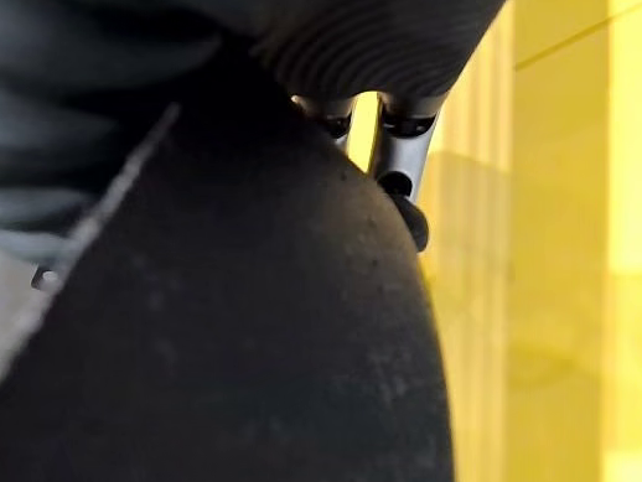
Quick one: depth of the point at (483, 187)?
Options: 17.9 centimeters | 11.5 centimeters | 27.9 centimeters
27.9 centimeters
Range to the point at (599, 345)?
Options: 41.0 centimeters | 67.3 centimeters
41.0 centimeters
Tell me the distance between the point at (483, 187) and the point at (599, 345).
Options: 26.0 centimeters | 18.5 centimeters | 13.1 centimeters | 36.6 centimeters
26.0 centimeters
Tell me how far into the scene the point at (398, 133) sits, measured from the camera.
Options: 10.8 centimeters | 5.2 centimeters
10.8 centimeters
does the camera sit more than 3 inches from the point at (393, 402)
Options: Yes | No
No
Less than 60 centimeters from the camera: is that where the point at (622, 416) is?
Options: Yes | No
Yes
